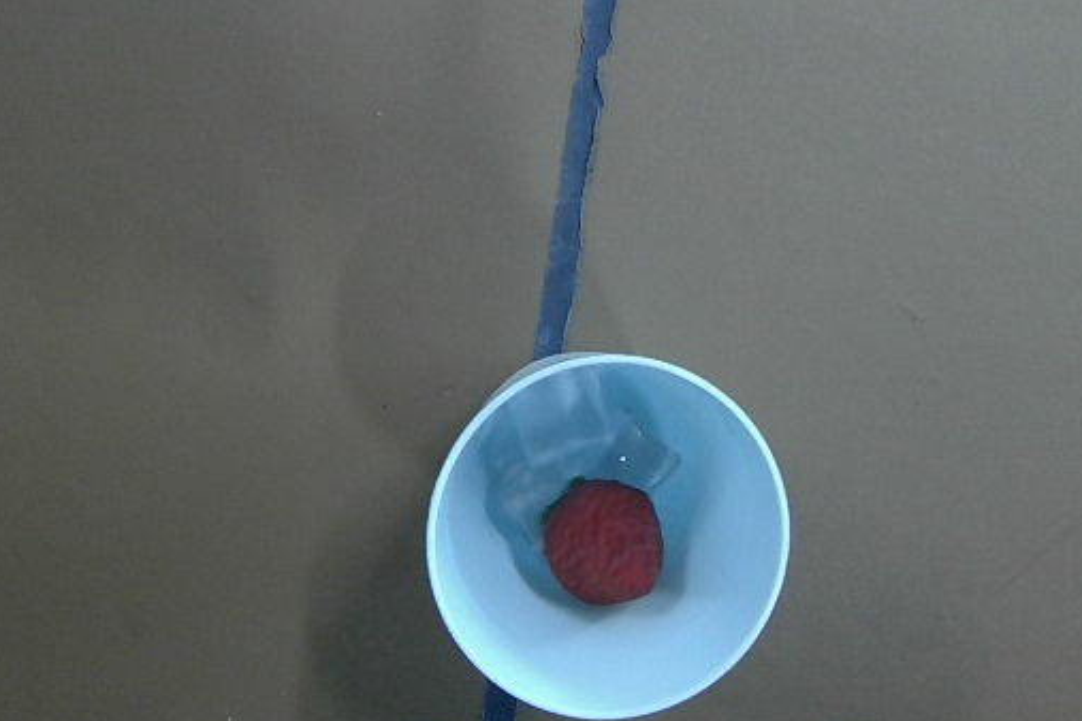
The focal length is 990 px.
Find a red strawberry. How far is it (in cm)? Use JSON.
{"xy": [602, 534], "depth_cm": 26.3}
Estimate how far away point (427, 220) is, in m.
0.29
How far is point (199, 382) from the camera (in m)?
0.28
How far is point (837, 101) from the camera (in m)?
0.30
